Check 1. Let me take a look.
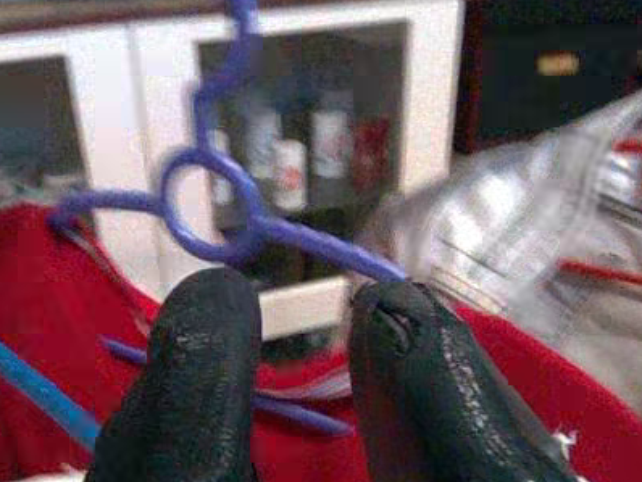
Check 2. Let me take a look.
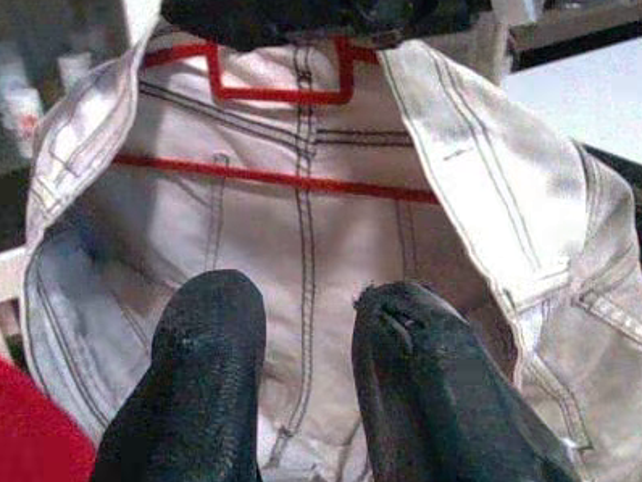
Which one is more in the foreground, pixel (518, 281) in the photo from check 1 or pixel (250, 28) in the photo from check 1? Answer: pixel (250, 28) in the photo from check 1
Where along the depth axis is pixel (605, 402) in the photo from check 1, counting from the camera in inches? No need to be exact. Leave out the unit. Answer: 8
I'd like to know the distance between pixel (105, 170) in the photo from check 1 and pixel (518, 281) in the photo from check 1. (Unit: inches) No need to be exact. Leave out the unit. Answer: 19
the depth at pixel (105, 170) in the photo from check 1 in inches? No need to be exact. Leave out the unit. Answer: 26
